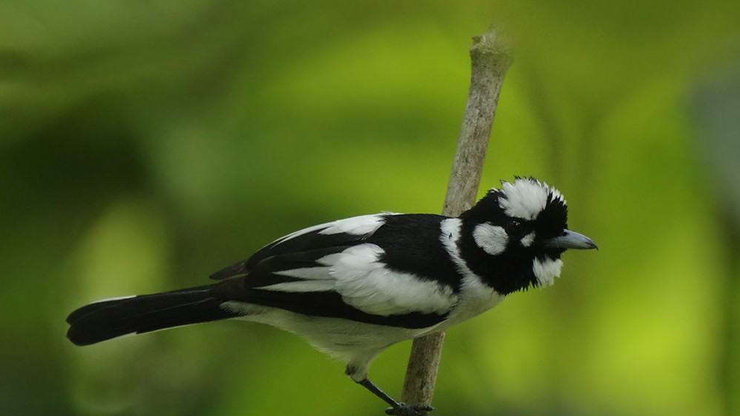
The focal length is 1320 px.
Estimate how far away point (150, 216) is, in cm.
38.1
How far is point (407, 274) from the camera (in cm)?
39.8
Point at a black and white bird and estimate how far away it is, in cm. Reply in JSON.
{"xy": [370, 281], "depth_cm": 39.4}
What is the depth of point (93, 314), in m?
0.36
